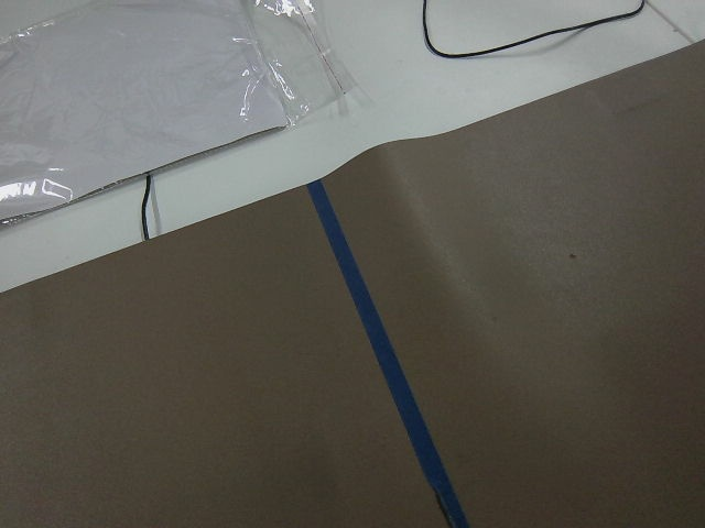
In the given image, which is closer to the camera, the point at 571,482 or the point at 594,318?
the point at 571,482

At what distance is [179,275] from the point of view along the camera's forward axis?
1.055ft

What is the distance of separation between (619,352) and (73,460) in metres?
0.294

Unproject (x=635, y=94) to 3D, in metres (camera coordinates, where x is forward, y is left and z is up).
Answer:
(0.348, -0.192, 0.118)

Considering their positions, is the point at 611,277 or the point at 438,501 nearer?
the point at 438,501

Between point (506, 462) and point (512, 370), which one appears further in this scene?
point (512, 370)

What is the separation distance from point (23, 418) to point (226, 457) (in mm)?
124

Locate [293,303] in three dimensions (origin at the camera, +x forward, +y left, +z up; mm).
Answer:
(302, 35, -21)

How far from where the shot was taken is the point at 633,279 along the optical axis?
0.283 metres

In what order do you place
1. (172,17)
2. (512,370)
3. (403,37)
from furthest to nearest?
1. (172,17)
2. (403,37)
3. (512,370)

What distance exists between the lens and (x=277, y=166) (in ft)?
1.615

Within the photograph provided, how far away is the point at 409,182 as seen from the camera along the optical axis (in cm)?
33.3

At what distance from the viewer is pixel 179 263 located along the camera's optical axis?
326 millimetres

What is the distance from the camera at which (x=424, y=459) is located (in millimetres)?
252

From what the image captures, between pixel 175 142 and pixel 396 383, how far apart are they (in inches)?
14.65

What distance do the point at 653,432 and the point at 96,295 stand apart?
321 millimetres

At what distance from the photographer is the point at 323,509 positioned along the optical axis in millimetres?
246

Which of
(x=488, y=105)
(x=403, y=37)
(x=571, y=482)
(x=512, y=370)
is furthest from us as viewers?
(x=403, y=37)

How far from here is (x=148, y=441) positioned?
0.896 feet

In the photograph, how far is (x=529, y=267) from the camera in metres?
0.295

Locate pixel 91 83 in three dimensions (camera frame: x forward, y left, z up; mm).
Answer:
(577, 295, 208)

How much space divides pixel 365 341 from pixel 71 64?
0.537 m

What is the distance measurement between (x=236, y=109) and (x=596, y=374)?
16.81 inches
